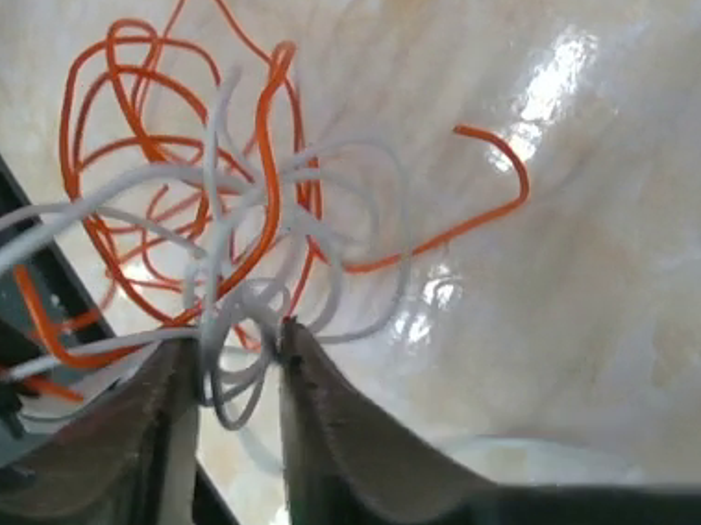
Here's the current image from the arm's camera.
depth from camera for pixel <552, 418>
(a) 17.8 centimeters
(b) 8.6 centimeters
a
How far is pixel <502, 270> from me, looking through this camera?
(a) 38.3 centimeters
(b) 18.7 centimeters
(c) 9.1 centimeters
b
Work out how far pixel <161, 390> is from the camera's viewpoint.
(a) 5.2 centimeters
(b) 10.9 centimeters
b
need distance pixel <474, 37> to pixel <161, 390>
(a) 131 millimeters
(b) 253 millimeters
a
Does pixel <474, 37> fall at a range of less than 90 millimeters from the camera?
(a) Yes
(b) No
b
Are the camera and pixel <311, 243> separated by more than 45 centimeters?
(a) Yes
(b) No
b
